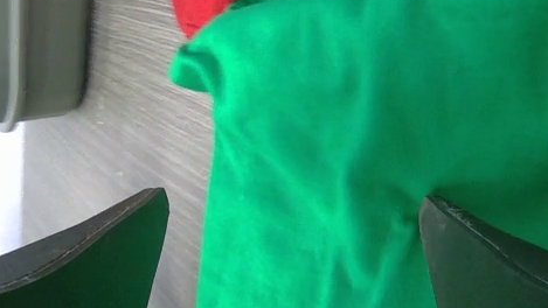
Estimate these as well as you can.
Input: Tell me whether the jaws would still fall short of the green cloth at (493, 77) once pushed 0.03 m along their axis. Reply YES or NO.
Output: NO
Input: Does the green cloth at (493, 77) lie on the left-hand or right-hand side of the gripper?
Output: It's right for the green cloth at (493, 77).
